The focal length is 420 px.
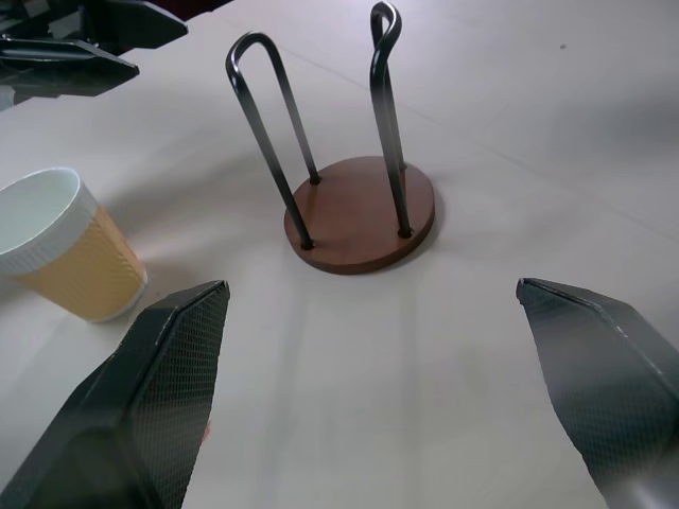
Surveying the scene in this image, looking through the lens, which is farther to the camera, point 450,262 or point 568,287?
point 450,262

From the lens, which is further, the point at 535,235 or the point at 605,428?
the point at 535,235

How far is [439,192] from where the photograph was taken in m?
0.281

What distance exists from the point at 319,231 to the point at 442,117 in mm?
146

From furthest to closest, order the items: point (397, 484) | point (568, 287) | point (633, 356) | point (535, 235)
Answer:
1. point (535, 235)
2. point (397, 484)
3. point (568, 287)
4. point (633, 356)

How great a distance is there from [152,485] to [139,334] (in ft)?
0.076

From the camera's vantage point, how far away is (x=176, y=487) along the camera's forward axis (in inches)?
2.74

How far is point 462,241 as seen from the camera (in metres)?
0.251

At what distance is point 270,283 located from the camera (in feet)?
0.864

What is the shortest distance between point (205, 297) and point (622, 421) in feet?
0.256

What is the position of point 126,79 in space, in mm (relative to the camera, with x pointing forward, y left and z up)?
(216, 108, 93)

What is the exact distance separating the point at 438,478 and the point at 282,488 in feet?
0.217

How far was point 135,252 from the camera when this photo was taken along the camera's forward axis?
1.032 ft

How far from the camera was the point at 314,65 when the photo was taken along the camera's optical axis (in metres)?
0.439

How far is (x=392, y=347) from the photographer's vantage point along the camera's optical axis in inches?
8.54

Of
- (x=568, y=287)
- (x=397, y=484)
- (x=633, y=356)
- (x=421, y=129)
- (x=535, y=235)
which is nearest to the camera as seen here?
(x=633, y=356)

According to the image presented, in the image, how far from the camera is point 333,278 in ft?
0.836

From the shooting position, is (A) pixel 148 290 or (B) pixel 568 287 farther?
(A) pixel 148 290

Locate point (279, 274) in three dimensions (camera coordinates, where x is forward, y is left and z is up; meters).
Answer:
(0.267, 0.035, -0.011)

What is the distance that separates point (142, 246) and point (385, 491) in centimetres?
24.4

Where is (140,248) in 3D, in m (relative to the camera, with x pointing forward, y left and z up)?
(0.316, 0.147, 0.006)

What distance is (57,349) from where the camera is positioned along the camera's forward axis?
0.274 meters

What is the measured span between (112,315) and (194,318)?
9.18 inches
